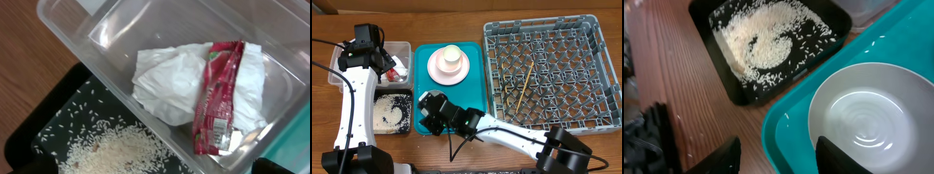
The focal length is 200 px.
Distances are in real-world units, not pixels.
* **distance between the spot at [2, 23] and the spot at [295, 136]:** 50.3 cm
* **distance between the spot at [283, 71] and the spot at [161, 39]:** 17.6 cm
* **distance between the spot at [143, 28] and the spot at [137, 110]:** 16.1 cm
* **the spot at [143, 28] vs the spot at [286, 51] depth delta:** 5.7 cm
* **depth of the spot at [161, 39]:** 31.2 cm
